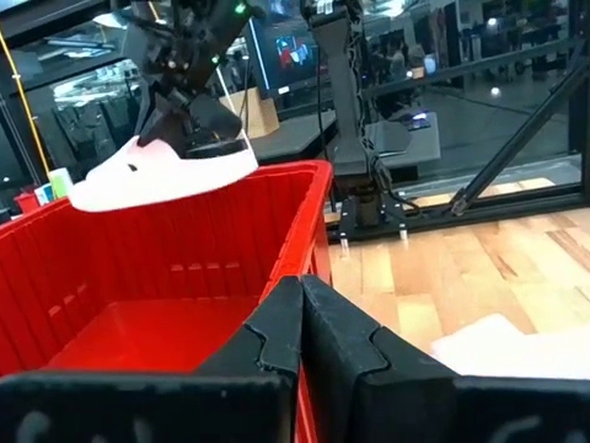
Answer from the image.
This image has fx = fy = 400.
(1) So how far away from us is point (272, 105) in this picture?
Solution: 57.8 inches
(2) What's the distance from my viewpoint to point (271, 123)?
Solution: 56.1 inches
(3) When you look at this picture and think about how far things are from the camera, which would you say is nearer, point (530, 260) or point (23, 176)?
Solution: point (530, 260)
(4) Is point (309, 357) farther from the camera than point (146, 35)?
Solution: no
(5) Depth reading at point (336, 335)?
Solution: 2.8 inches
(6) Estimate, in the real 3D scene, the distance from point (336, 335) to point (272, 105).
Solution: 57.9 inches
